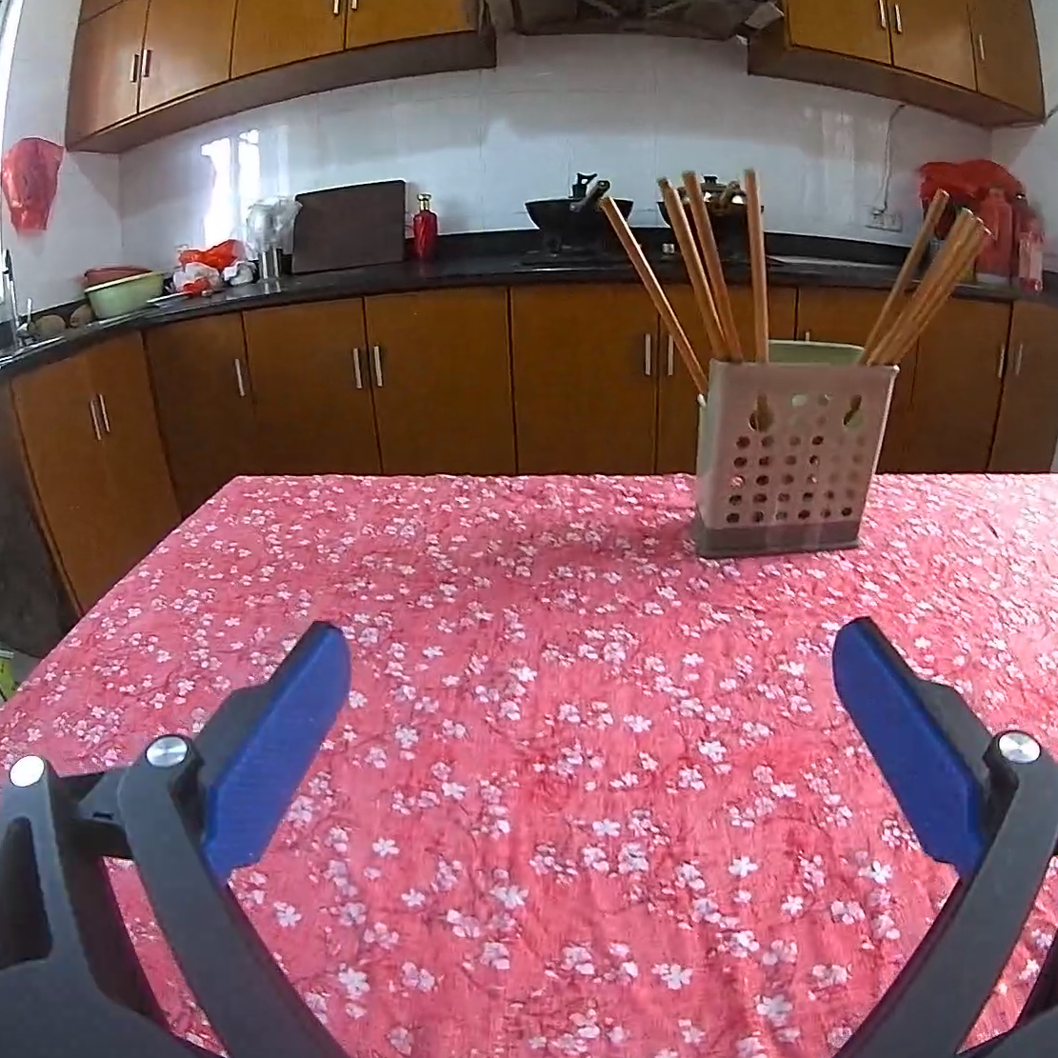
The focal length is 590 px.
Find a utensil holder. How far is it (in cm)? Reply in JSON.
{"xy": [788, 443], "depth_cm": 38.6}
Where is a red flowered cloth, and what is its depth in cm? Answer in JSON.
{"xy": [593, 817], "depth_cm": 21.8}
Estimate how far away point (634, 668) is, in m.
0.31
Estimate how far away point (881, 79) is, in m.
1.53
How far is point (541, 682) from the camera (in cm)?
29.8
